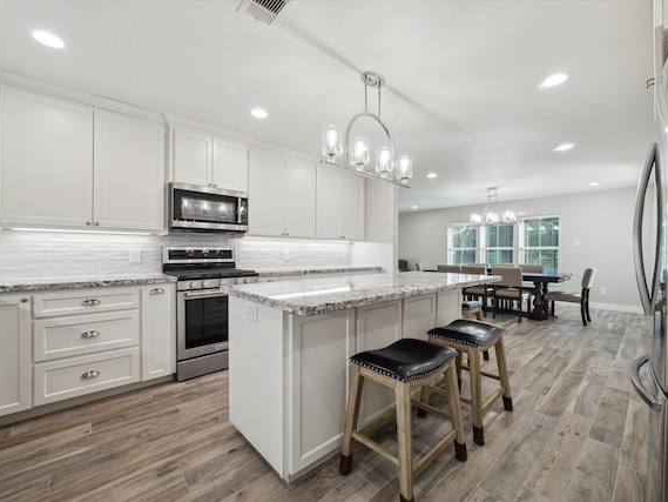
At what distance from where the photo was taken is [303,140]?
11.6 feet

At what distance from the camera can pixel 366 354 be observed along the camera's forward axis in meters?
1.52

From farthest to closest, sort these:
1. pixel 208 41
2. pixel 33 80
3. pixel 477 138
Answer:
pixel 477 138 > pixel 33 80 > pixel 208 41

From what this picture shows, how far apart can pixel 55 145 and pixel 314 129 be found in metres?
2.19

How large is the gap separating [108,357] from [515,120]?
13.6ft

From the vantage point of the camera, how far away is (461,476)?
1.52 meters

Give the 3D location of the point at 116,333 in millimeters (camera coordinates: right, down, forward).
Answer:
(-1717, 649, 2406)

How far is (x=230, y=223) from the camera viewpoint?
3.25 metres

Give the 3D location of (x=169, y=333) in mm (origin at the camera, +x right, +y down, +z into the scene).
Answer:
(-1433, 715, 2651)

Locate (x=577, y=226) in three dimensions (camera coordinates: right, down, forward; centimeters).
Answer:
(513, -52, 637)

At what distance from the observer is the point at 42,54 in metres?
1.98

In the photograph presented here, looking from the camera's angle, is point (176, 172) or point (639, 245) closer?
point (639, 245)

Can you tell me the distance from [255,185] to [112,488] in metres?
2.86

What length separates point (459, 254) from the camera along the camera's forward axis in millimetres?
8550

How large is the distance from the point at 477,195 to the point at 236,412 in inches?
255

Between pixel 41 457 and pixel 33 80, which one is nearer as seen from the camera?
pixel 41 457

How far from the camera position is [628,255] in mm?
5785

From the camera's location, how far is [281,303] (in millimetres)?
1304

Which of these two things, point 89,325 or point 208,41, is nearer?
point 208,41

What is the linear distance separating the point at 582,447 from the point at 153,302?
3.17m

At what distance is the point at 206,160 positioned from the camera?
10.2 feet

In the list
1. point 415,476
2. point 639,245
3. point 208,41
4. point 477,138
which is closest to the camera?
point 639,245

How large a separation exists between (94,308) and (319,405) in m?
1.94
